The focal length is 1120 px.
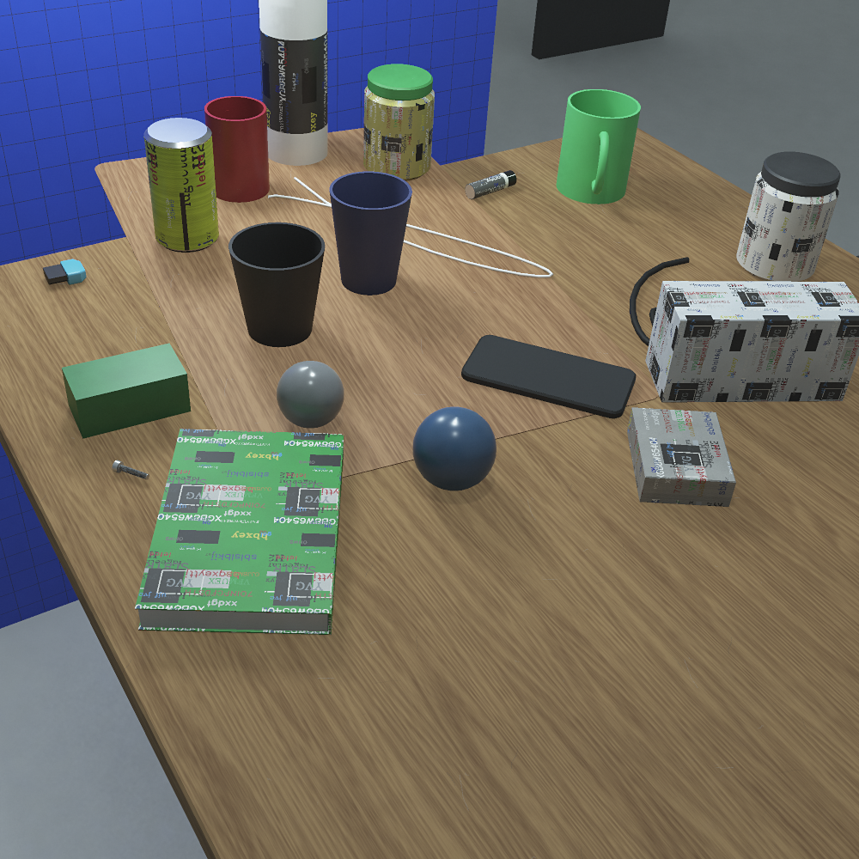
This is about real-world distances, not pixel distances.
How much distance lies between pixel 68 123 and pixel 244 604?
90.2cm

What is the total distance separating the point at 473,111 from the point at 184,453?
1060 millimetres

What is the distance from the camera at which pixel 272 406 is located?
970 millimetres

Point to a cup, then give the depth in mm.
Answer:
(369, 228), 1060 mm

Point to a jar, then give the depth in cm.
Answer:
[399,121], 126.2 cm

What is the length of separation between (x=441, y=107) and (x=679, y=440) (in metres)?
0.971

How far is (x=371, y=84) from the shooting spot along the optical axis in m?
1.257

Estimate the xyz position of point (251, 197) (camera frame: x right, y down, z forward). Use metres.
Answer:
(-0.200, -0.260, 1.255)

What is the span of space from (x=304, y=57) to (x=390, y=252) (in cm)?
31.2

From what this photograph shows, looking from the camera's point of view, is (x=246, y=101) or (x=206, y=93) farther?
(x=206, y=93)

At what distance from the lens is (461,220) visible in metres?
1.250

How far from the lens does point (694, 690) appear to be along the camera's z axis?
75.5cm

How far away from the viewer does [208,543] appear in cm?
80.6

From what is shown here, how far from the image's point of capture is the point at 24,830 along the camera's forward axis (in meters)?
1.569

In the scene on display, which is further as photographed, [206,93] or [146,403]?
[206,93]

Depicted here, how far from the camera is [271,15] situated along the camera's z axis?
1.227 metres

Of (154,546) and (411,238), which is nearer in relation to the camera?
(154,546)

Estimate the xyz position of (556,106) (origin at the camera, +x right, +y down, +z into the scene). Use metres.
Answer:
(0.414, -1.055, 3.658)

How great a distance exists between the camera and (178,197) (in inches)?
44.07
